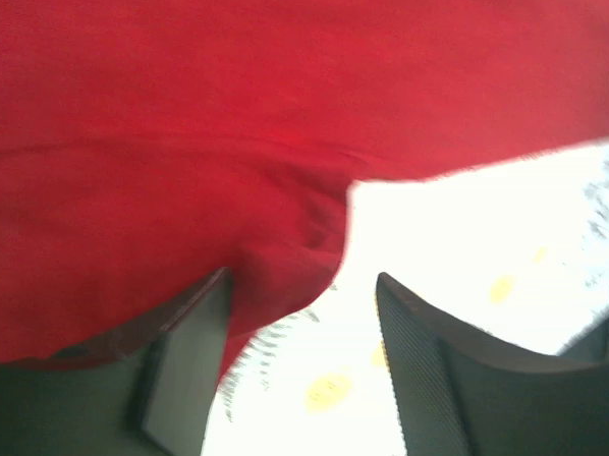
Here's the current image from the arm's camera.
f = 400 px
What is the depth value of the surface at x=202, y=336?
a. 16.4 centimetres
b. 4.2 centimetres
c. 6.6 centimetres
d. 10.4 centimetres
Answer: d. 10.4 centimetres
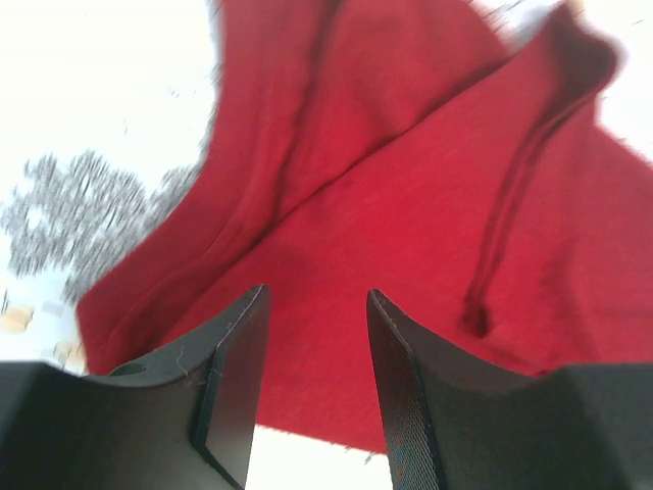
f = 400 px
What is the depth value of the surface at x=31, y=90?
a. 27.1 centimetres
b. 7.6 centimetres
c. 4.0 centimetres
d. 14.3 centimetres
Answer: d. 14.3 centimetres
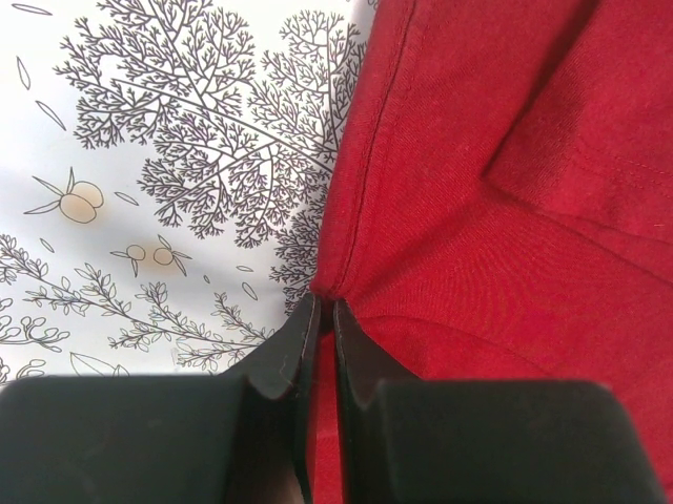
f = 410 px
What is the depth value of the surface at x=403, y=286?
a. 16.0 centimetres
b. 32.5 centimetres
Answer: a. 16.0 centimetres
